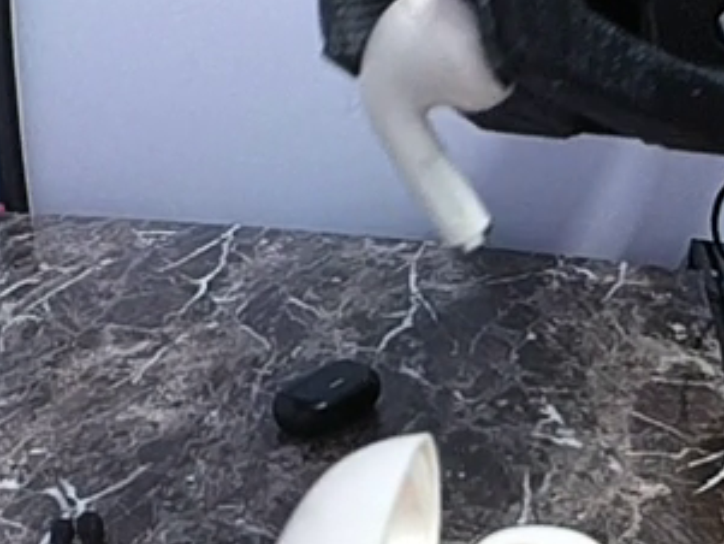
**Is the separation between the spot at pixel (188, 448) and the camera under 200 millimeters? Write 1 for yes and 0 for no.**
0

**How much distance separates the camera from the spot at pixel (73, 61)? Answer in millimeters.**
Around 830 millimeters.

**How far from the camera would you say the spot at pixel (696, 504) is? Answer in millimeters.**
Around 369 millimeters.

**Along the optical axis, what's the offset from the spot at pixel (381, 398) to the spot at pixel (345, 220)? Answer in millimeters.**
Around 337 millimeters.

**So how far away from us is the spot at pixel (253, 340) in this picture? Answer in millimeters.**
Around 540 millimeters.

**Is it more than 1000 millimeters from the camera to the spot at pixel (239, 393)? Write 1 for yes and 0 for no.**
0

